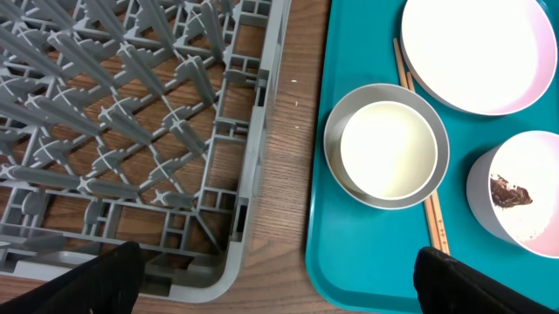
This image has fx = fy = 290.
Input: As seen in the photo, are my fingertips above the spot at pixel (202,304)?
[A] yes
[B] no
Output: A
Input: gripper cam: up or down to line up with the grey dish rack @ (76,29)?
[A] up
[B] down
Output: A
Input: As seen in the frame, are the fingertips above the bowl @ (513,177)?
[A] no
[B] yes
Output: A
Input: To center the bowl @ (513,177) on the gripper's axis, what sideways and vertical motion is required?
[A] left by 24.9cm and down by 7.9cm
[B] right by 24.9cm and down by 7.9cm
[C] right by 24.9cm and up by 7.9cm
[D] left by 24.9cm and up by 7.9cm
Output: B
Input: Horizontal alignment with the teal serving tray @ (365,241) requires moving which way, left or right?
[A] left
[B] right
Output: B
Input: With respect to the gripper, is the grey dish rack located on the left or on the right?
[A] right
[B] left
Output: B
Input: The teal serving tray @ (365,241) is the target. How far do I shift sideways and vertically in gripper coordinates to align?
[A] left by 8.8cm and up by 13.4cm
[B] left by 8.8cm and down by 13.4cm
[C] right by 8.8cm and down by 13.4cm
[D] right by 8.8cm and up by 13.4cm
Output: C
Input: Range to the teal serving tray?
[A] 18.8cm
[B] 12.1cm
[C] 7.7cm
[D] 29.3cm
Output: D
